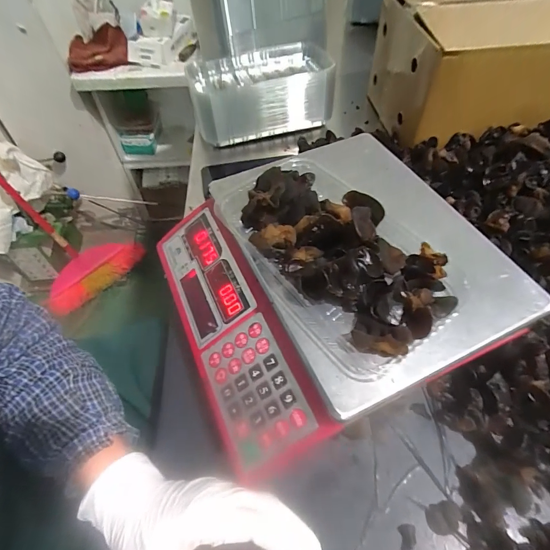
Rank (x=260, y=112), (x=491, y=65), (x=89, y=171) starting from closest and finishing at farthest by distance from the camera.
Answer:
(x=491, y=65) → (x=260, y=112) → (x=89, y=171)

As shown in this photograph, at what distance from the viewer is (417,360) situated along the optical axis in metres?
0.268

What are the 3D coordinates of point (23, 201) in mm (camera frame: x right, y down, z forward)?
(-792, -231, 1116)

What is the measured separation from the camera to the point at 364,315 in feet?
0.911

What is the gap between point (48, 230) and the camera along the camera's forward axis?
1.182 m

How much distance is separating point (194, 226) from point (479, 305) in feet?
1.028

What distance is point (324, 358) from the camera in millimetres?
275

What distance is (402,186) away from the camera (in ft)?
1.242

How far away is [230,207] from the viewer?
37.0cm

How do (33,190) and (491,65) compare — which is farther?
(33,190)

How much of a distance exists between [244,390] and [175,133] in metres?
1.184

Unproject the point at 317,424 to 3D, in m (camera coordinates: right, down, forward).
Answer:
(0.034, 0.119, 0.270)

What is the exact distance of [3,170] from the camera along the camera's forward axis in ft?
3.558

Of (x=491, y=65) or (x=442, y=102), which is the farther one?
(x=442, y=102)

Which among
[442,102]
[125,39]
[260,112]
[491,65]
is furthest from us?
[125,39]

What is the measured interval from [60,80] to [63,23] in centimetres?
15.7

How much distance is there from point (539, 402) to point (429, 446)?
0.115 metres

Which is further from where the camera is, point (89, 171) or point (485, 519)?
point (89, 171)

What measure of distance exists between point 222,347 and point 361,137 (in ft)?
1.004

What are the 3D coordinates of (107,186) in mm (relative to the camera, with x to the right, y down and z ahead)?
(-653, -343, 1374)

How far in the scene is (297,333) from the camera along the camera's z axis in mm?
292

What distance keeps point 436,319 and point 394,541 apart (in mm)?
192

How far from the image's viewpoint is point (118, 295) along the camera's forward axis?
1.396m
